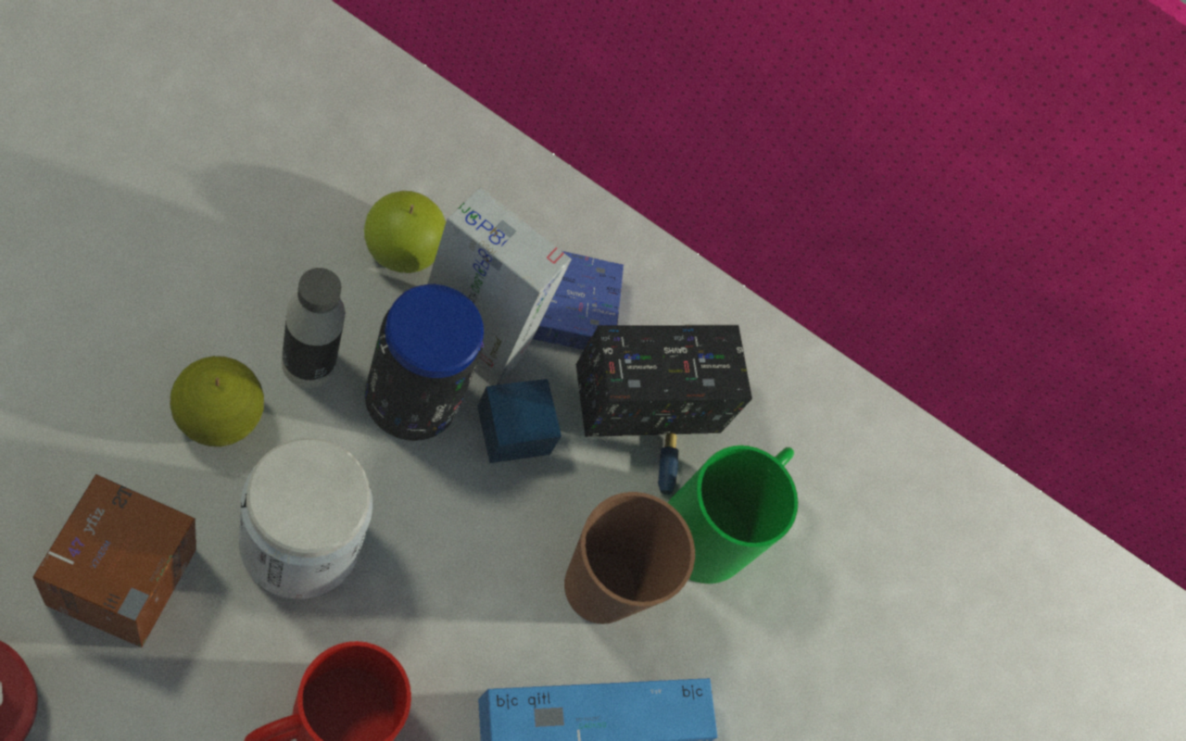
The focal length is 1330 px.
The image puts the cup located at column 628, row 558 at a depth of 1044 millimeters.
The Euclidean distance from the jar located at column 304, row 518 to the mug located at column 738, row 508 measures 372 millimeters.
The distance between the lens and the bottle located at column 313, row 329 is 962 millimeters.
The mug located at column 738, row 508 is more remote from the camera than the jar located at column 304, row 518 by 202 millimeters.
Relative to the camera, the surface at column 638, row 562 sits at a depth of 1036 millimeters.
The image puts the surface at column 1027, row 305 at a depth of 1274 millimeters.
